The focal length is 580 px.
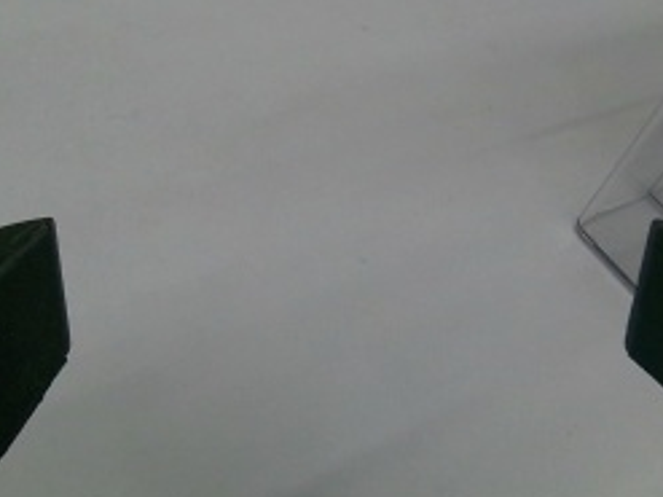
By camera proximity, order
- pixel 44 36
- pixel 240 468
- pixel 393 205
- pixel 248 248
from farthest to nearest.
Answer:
1. pixel 44 36
2. pixel 393 205
3. pixel 248 248
4. pixel 240 468

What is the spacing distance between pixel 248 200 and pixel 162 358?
0.065 meters

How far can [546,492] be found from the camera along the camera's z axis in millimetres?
157

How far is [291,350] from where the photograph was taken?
0.169m

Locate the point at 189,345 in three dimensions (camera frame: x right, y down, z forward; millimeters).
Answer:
(-41, 27, 165)

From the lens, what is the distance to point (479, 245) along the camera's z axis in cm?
20.5

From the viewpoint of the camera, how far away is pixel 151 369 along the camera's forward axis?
0.158 meters

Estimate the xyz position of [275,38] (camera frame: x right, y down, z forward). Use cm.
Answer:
(-2.6, -9.5, 26.1)

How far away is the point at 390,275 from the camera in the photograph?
19.2 cm

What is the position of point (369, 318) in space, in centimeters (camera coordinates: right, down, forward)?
(1.1, 2.1, 18.0)

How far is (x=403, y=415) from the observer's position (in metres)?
0.163

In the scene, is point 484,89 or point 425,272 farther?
point 484,89

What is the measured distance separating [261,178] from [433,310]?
0.076 meters

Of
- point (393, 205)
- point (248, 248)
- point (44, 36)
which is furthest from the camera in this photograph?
point (44, 36)

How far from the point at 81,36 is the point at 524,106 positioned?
19.5cm

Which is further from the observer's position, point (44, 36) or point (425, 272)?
point (44, 36)

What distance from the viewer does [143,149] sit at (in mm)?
207

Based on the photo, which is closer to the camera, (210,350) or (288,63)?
(210,350)

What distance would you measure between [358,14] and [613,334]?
0.187m

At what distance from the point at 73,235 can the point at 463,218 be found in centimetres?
13.3

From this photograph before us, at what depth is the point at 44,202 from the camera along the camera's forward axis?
0.186 metres

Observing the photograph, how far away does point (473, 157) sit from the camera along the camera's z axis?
0.233 meters
